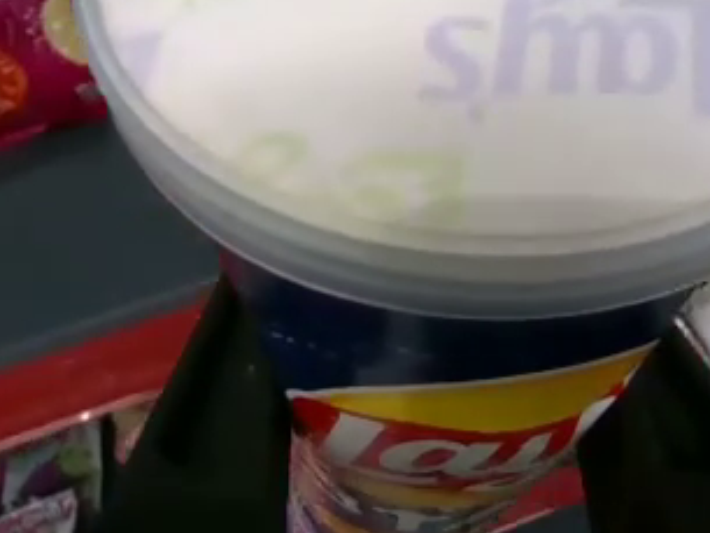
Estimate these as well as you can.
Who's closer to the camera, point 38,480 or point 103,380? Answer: point 103,380
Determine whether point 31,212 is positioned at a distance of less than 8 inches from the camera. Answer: no
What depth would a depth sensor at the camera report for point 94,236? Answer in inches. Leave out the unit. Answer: 16.0
